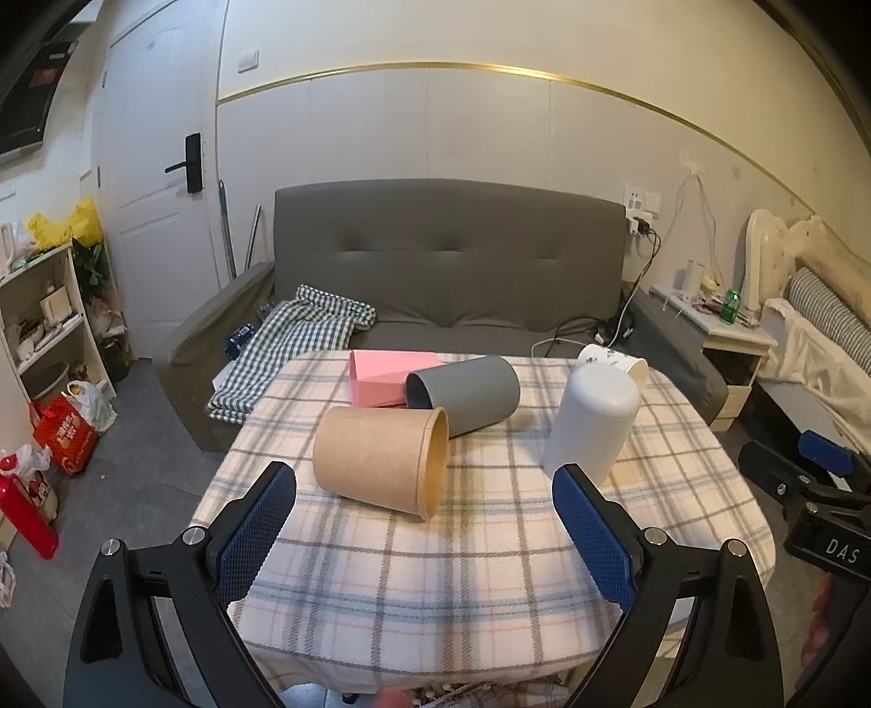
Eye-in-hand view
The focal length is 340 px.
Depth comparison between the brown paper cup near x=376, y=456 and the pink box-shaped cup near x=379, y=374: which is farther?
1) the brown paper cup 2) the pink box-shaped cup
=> 2
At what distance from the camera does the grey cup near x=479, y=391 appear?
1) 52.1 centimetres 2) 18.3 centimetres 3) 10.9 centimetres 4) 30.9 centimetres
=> 4
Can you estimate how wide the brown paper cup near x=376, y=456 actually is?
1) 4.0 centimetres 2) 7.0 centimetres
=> 2
